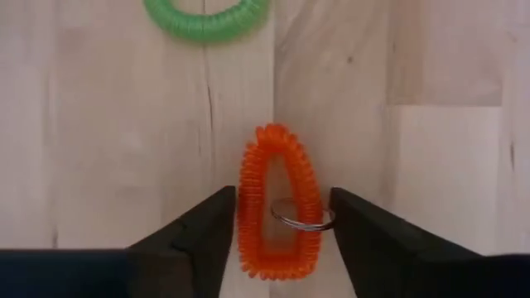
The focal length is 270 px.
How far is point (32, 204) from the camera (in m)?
0.116
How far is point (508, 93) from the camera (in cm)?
10.6
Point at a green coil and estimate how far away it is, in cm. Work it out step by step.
Position in the image: (218, 27)
Opposite edges: (155, 21), (262, 21)
Apparent size = 262 - 155 = 107 px
Real size ~ 4.3 cm
Depth = focal length * real size / apparent size = 270 * 4.3 / 107 = 10.9 cm
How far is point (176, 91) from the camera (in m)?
0.111
